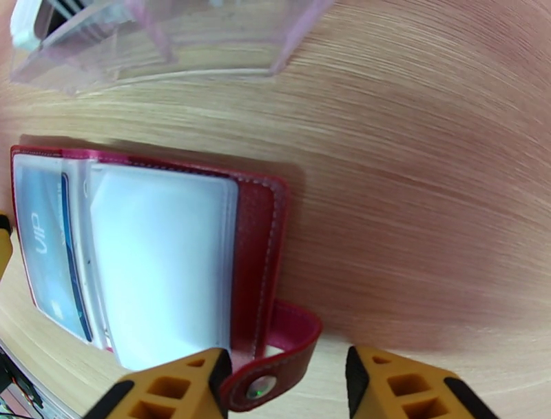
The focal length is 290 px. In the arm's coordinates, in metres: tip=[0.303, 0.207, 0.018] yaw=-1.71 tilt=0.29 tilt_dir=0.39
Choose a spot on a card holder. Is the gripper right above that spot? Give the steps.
Card holder: pixel (261, 320)
Where the gripper would land: (291, 360)
Error right in the image: about -0.011 m
Error up in the image: about 0.013 m
Image right, in the arm's axes = (cos(yaw), sin(yaw)) = (cos(-1.71), sin(-1.71)) = (-0.139, -0.990)
Image up, in the arm's axes = (-sin(yaw), cos(yaw)) = (0.990, -0.139)
Move = error right * image right + error up * image up = -0.011 * (-0.139, -0.990) + 0.013 * (0.990, -0.139) = (0.014, 0.009) m
Goal = tip + move = (0.303, 0.207) + (0.014, 0.009) = (0.317, 0.216) m
Length of the move = sqrt(0.014^2 + 0.009^2) = 0.017 m
Lined up (within 0.02 m)? 0.017 < 0.02, so yes
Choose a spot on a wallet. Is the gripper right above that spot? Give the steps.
Wallet: pixel (151, 255)
Where the gripper would land: (291, 360)
Error right in the image: about -0.048 m
Error up in the image: about 0.035 m
Image right, in the arm's axes = (cos(yaw), sin(yaw)) = (cos(-1.71), sin(-1.71)) = (-0.139, -0.990)
Image up, in the arm's axes = (-sin(yaw), cos(yaw)) = (0.990, -0.139)
Move = error right * image right + error up * image up = -0.048 * (-0.139, -0.990) + 0.035 * (0.990, -0.139) = (0.041, 0.043) m
Goal = tip + move = (0.303, 0.207) + (0.041, 0.043) = (0.344, 0.250) m
Length of the move = sqrt(0.041^2 + 0.043^2) = 0.059 m
Lined up (within 0.02 m)? 0.059 >= 0.02, so no
